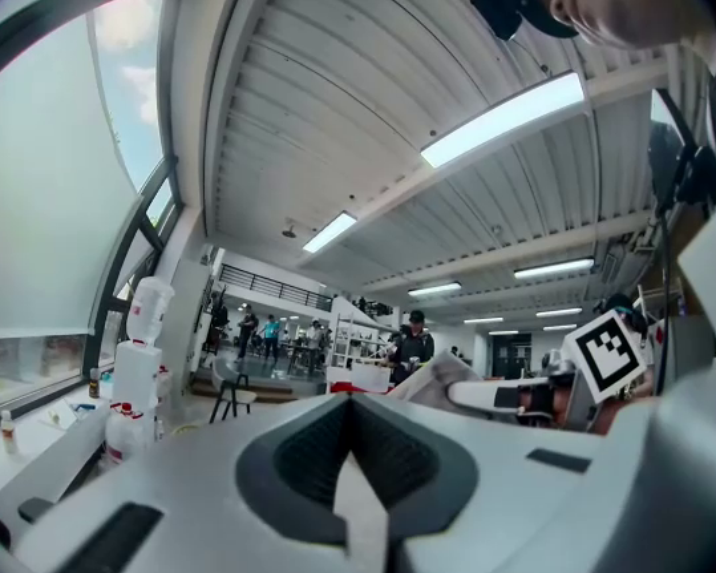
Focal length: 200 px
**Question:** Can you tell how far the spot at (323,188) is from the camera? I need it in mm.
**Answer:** About 2224 mm from the camera.

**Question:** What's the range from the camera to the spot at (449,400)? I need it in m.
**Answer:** 0.192 m or so.

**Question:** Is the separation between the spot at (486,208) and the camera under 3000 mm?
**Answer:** yes

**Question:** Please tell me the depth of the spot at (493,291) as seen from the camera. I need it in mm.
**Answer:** Roughly 4427 mm.

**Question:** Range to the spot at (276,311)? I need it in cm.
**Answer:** Looks like 502.0 cm.

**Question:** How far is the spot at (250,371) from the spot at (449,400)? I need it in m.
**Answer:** roughly 4.555 m

